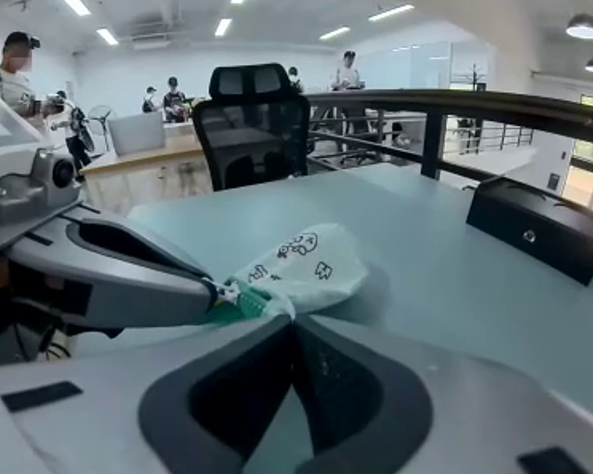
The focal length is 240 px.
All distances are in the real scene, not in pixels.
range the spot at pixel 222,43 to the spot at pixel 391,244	5.97 m.
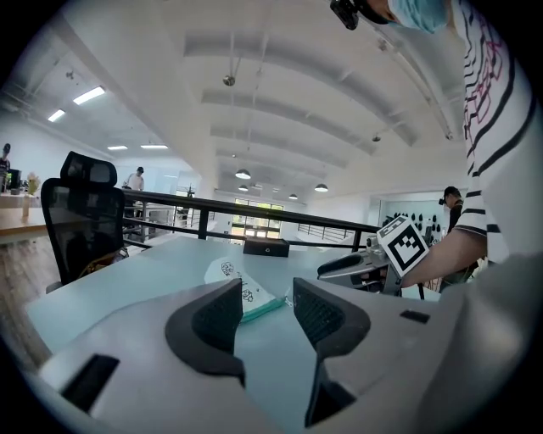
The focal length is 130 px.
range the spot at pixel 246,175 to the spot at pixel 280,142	1.82 m.
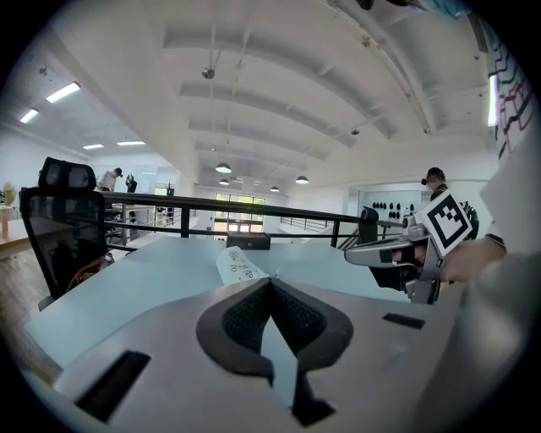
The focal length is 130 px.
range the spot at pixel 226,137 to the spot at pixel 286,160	2.77 m.
